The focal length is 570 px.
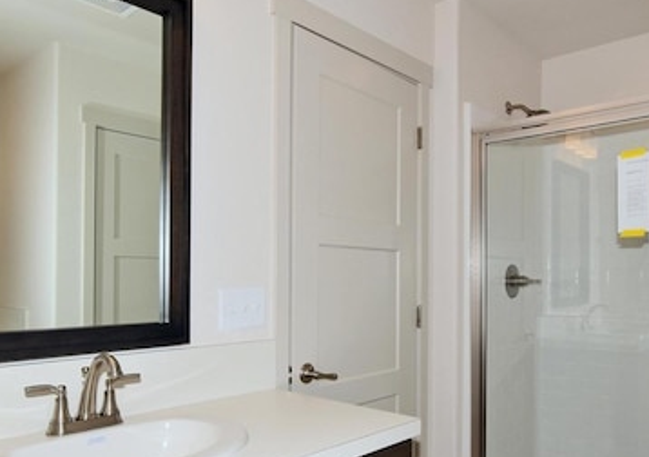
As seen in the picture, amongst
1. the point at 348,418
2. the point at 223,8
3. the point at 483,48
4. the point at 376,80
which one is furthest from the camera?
the point at 483,48

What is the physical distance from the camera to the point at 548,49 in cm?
294

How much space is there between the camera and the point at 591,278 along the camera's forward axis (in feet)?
7.95

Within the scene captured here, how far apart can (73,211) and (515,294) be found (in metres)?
1.83

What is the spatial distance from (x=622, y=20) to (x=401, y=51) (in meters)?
1.14

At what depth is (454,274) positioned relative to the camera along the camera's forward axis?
232 centimetres

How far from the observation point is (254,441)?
1.16m

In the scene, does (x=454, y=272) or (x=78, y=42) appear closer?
(x=78, y=42)

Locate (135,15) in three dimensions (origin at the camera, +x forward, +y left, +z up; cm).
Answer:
(151, 47, 52)

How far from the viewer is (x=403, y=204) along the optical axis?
2.23 meters

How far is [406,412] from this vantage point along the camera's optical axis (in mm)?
2186

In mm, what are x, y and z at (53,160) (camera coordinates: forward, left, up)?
(1353, 611, 148)

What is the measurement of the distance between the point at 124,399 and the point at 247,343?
1.26ft

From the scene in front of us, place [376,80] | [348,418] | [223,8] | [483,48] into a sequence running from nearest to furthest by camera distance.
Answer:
1. [348,418]
2. [223,8]
3. [376,80]
4. [483,48]

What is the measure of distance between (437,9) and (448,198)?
0.80 metres

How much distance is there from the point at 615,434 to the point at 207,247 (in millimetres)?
1965

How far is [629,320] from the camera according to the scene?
2308 millimetres

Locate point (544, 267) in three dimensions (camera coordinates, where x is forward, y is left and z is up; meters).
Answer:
(2.49, -0.99, -0.18)

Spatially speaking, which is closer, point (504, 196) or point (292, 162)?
point (292, 162)

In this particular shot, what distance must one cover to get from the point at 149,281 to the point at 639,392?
206 cm

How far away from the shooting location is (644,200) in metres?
2.16

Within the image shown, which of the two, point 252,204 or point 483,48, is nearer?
point 252,204

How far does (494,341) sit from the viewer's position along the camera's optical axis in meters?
2.37
